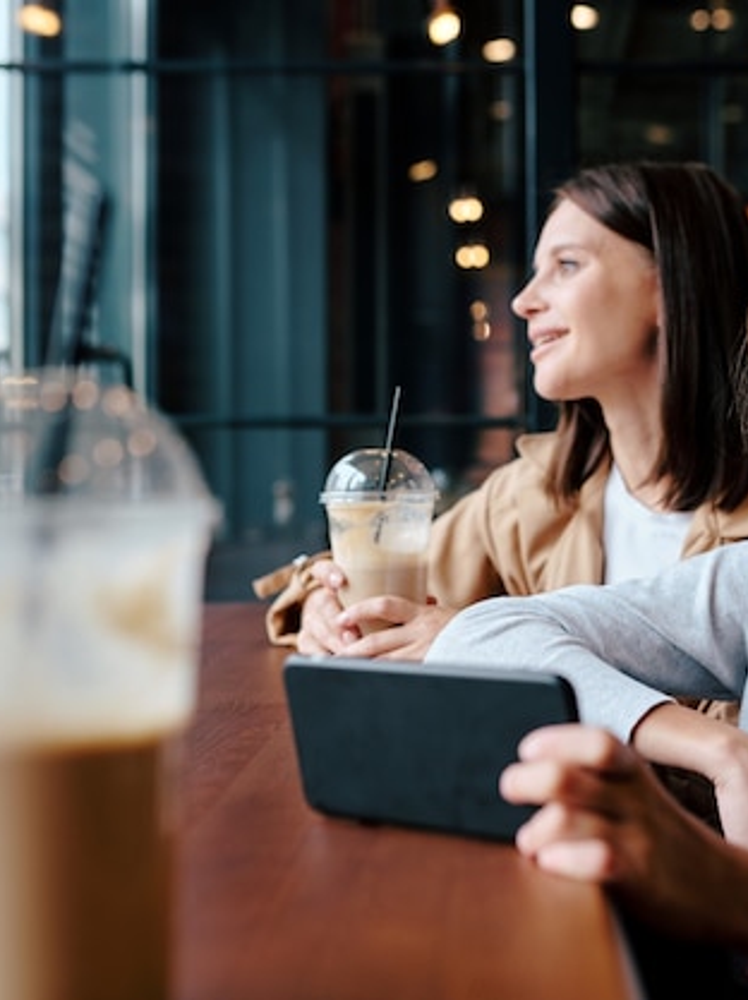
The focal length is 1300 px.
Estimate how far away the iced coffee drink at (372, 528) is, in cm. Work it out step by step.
Edge pixels: (376, 448), (376, 598)
True size ~ 18.5 cm
Apparent size = 598 - 448 = 150 px
Distance = focal length * true size / apparent size = 1300 * 18.5 / 150 = 160.3 cm
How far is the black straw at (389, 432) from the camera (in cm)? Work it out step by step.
Edge pixels: (397, 385), (383, 491)
True size ~ 13.2 cm
Apparent size = sqrt((397 - 383)**2 + (491 - 385)**2) = 107 px
Distance = focal length * true size / apparent size = 1300 * 13.2 / 107 = 160.4 cm
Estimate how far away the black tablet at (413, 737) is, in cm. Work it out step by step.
Edge pixels: (284, 695), (579, 717)
True size ~ 17.1 cm
Apparent size = sqrt((579 - 284)**2 + (717 - 695)**2) = 296 px
Distance = focal length * true size / apparent size = 1300 * 17.1 / 296 = 75.1 cm
